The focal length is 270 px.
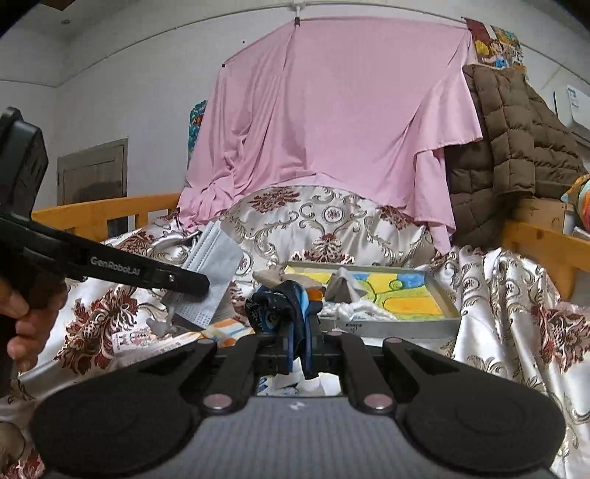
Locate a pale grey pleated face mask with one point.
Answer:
(214, 272)

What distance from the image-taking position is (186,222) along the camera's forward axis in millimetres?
863

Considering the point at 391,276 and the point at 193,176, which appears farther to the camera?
the point at 193,176

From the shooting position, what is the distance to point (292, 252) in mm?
690

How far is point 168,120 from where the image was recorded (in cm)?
126.6

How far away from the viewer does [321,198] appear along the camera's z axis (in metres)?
0.815

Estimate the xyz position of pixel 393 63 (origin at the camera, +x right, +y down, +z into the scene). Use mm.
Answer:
(436, -890, 968)

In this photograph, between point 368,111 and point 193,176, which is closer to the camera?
point 368,111

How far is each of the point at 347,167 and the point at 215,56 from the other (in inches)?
37.99

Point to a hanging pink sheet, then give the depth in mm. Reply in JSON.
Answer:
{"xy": [332, 122], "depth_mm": 1059}

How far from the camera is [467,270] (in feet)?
1.766

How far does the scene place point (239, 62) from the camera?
110.6 cm

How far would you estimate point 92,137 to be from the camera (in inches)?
53.72

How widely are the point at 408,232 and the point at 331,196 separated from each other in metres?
0.258

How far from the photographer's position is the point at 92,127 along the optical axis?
134.6 centimetres

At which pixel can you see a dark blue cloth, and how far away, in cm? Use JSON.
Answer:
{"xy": [280, 301], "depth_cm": 14.2}

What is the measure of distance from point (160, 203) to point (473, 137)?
1060 mm

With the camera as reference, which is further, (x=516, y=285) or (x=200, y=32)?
(x=200, y=32)

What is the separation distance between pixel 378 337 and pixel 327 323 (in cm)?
8.5

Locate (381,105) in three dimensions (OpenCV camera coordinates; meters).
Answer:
(0.356, -0.657, 1.015)
